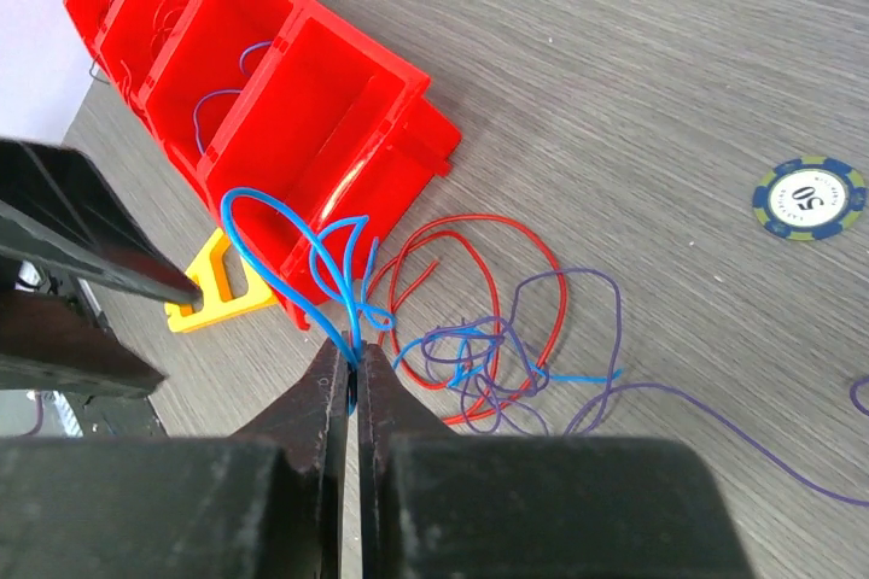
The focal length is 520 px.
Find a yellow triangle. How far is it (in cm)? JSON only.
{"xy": [216, 284], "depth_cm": 44.7}
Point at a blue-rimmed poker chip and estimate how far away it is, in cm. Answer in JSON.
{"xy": [810, 193], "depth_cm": 24.0}
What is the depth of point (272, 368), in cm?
41.8
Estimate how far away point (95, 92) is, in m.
0.654
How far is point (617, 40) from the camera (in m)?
0.301
